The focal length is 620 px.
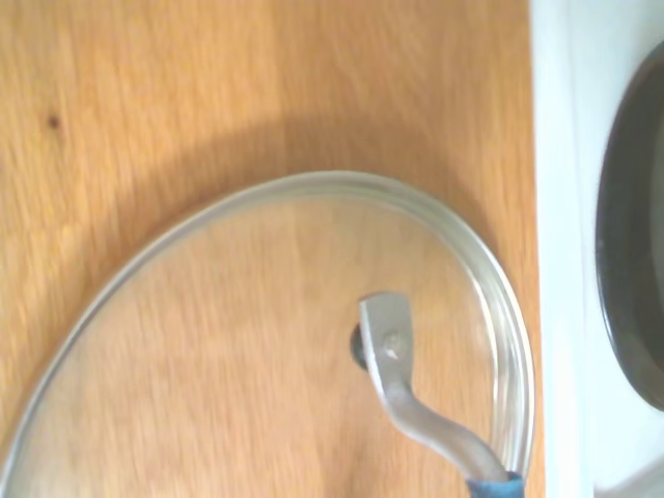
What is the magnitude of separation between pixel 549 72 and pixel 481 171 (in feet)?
0.165

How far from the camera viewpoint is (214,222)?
0.537 feet

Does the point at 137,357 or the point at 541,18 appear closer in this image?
the point at 137,357

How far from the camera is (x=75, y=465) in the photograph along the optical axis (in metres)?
0.152

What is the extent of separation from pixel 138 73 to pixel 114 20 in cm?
1.2

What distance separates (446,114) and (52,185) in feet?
0.396

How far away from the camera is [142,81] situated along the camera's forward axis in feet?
0.487

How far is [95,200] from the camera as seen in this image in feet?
0.479

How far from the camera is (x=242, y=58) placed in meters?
0.161

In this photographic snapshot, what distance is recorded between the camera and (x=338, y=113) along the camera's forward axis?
0.590 feet

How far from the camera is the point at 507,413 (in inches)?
9.08

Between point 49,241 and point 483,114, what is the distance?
14.2 centimetres

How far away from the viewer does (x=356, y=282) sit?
0.192m

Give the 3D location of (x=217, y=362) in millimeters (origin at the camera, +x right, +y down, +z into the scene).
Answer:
(-34, 30, 170)

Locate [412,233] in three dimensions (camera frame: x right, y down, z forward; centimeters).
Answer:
(2.3, -0.6, 20.2)

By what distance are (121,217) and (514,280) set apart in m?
0.143

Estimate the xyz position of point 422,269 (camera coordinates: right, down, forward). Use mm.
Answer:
(27, 6, 206)

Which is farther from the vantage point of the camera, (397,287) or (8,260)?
(397,287)

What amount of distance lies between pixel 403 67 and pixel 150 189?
0.284 ft

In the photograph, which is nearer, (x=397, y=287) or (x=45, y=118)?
(x=45, y=118)

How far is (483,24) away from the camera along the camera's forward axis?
20.6 centimetres
